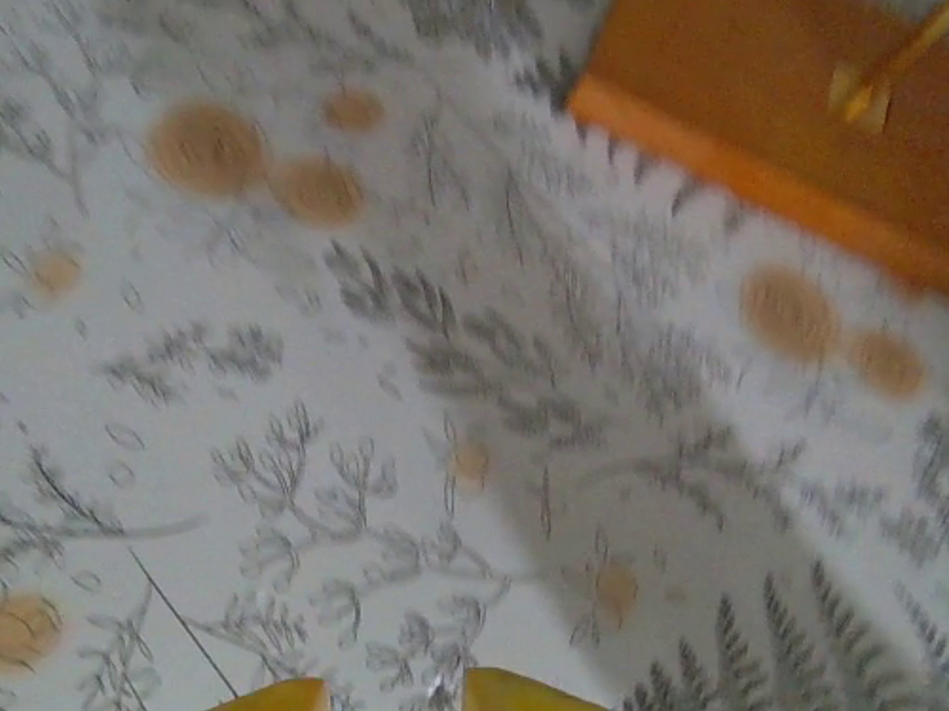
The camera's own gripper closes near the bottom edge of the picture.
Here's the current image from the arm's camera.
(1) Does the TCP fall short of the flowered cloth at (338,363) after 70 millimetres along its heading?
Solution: yes
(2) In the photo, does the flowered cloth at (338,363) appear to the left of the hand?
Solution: yes
